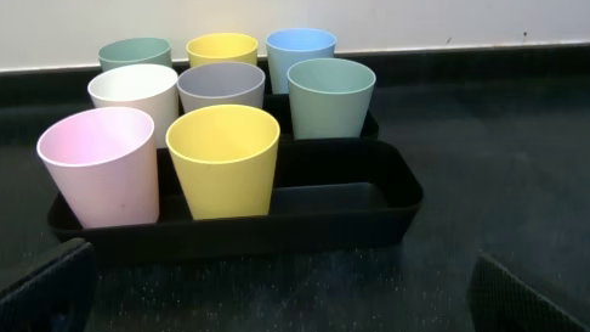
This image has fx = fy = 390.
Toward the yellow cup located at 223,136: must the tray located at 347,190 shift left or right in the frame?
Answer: left
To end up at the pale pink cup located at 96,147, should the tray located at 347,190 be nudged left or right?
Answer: left
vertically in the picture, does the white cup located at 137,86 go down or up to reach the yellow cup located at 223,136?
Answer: down
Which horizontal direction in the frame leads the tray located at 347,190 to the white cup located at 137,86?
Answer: left
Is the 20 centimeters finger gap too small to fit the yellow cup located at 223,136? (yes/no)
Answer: no
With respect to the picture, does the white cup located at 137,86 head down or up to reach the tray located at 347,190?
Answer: down
